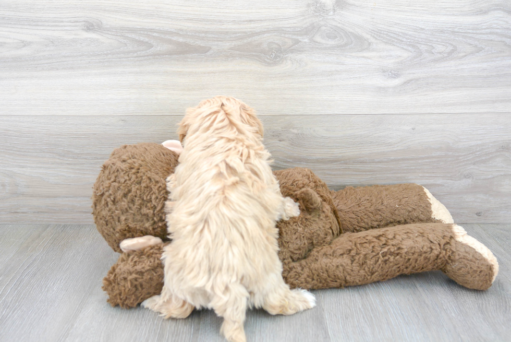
Along the viewing direction, how far away is the brown teddy bear at [305, 239]?
667 mm
Along the viewing direction, how far away is the spot at [505, 77]?
786 mm
Along the viewing direction, how far away is the spot at [231, 85]?
777 mm
